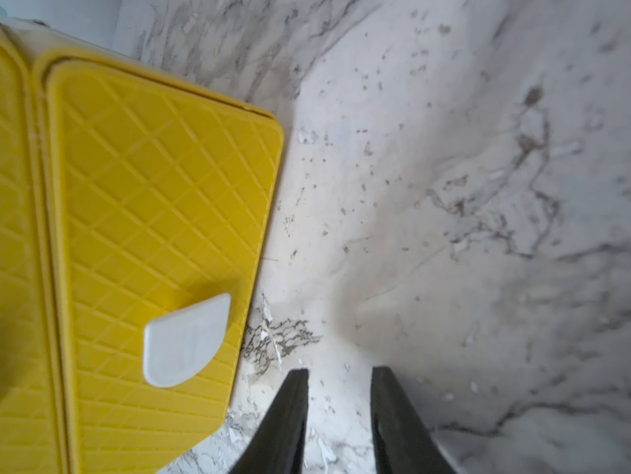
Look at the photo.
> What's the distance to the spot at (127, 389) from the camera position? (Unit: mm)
119 millimeters
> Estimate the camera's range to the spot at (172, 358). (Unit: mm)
113 millimeters
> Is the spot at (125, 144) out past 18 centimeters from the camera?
No
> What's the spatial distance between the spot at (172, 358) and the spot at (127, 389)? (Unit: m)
0.026 meters
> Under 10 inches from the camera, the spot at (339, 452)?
Yes
